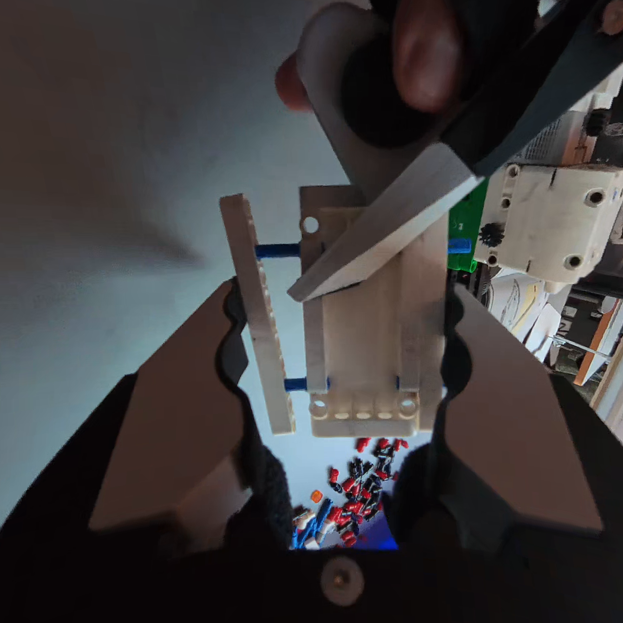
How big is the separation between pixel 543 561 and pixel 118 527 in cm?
6.6

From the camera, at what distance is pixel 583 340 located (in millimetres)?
1601

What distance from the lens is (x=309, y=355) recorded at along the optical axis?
0.130 m

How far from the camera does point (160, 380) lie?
92mm

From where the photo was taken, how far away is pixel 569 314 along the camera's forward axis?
2.824m

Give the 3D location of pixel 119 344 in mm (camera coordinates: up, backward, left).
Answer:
(-12, -144, 68)

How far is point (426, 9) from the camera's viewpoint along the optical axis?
8.0 centimetres

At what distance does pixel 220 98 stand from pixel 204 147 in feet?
0.058

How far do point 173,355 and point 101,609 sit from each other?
0.055 m

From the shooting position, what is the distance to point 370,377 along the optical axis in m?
0.133

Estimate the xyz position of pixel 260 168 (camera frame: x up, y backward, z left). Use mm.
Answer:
(58, -157, 19)

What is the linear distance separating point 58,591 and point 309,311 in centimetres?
8.9

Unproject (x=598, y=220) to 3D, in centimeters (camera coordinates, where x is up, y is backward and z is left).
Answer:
(4.5, -17.3, -14.4)

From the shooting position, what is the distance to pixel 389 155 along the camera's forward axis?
0.102 m

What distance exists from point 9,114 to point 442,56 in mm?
109

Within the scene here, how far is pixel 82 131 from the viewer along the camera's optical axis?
11.7 cm

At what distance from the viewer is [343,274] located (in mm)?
115
